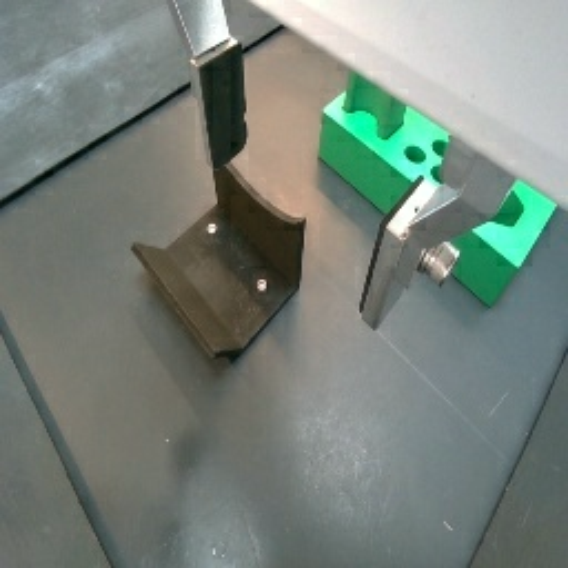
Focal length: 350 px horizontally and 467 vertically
Prompt: Tell me how far into the scene point <416, 227> sits, measured from the camera. Round it.
Response: 0.11 m from the camera.

Prompt: How far does point <285, 76> sit from point <209, 54>? Round it.
Response: The distance is about 0.40 m.

Prompt: Next: depth of point <123, 327> minus depth of point <209, 54>. Round it.
Response: It's 0.19 m farther away.

Prompt: If you measured straight from point <123, 327> to point <416, 227> with a ruler, what would you get? Round it.
Response: 0.29 m or so.

Prompt: Is the separation between point <32, 360> and the camera under 0.2 m?
Response: no

Prompt: Please report the distance between the lens and point <502, 460>. Round it.
Response: About 0.28 m.

Prompt: How far would I have to move to get from point <502, 460> to point <32, 360> in a straight line? Round it.
Response: Roughly 0.41 m in a straight line.

